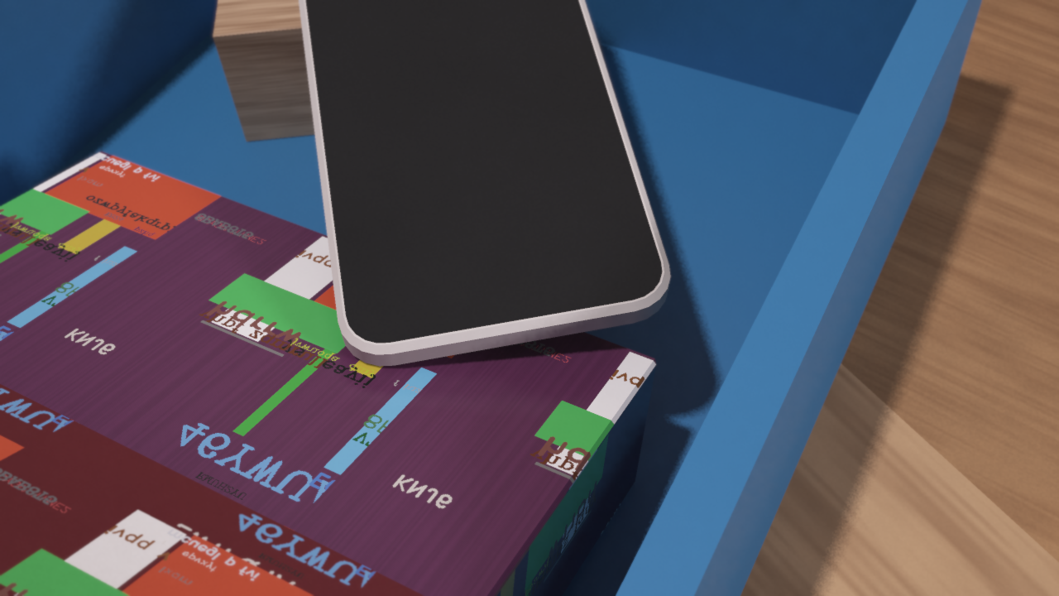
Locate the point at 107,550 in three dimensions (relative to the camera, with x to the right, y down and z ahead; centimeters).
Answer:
(-6.3, 3.7, 16.7)

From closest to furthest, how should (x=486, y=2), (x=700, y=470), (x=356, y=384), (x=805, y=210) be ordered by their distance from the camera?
(x=700, y=470), (x=356, y=384), (x=486, y=2), (x=805, y=210)

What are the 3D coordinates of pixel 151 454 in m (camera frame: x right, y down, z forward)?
(-0.074, 0.031, 0.221)

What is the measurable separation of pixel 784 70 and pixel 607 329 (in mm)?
116

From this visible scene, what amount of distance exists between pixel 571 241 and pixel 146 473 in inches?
4.28

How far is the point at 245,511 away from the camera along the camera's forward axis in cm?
18.5

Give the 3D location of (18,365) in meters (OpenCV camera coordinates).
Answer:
(-0.108, 0.014, 0.239)

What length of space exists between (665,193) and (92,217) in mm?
164

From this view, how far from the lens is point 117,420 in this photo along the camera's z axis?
0.228 m

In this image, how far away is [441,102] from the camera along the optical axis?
0.279 metres

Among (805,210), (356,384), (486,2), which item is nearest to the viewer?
(356,384)

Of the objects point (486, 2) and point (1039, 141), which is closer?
point (486, 2)

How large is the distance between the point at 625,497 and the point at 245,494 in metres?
0.100

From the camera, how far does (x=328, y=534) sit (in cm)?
20.8

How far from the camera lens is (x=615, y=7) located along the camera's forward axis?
14.95 inches

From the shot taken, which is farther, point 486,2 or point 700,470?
point 486,2

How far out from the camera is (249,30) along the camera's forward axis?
33.8cm

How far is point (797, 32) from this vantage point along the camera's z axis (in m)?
0.352

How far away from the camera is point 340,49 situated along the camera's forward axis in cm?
28.9

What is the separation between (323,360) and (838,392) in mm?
136

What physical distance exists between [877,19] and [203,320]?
0.213 m

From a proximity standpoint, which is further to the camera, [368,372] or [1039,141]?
[1039,141]

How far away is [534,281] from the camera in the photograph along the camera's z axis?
25.0cm
